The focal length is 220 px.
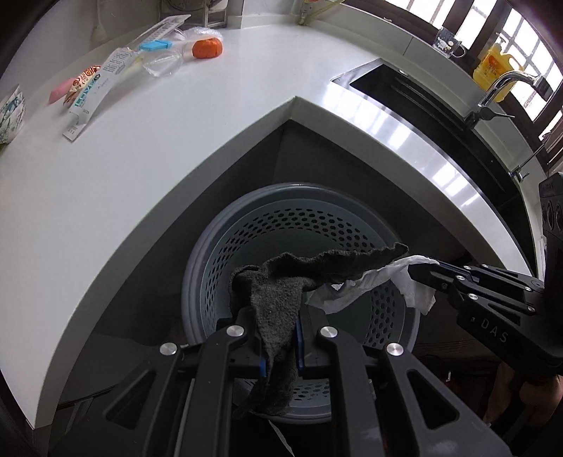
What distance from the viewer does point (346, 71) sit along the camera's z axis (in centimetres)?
29.3

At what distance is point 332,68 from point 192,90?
247 mm

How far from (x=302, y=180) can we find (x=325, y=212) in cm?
9.7

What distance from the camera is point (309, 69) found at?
0.263 m

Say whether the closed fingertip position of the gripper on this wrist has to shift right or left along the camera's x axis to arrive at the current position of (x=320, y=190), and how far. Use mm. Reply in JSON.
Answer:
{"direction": "right", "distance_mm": 46}

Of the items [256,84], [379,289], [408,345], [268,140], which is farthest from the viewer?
[379,289]

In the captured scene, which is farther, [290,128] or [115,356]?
[290,128]

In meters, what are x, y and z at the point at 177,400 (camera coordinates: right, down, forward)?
(-0.035, 0.056, 0.051)

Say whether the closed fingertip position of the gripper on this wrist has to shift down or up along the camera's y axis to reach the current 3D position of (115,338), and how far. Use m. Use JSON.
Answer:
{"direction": "down", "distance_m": 0.073}

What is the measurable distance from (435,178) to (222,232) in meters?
0.256

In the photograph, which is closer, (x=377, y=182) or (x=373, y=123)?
(x=373, y=123)

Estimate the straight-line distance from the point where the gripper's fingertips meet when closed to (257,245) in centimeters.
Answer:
19.5

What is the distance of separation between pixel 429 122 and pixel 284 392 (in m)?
0.721

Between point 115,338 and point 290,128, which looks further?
point 290,128

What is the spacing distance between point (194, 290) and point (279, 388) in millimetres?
122

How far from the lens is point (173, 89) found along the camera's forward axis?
7.52 inches

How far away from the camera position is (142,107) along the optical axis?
0.171 meters

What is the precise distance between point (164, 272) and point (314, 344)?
18.2 centimetres

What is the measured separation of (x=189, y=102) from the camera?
0.182 metres

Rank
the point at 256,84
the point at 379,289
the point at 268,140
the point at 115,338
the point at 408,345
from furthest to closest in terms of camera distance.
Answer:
the point at 379,289, the point at 268,140, the point at 256,84, the point at 408,345, the point at 115,338

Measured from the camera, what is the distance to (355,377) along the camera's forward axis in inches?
2.07

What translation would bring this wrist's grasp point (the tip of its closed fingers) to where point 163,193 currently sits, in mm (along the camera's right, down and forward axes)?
(-83, -64, 4)

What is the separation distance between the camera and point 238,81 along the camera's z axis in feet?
0.695

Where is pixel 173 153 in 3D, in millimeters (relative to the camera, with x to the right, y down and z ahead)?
(-88, -67, 150)

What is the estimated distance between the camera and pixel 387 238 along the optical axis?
0.250 m

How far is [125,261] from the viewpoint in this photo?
0.418 feet

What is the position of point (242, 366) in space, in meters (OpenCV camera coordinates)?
(-0.013, 0.045, 0.063)
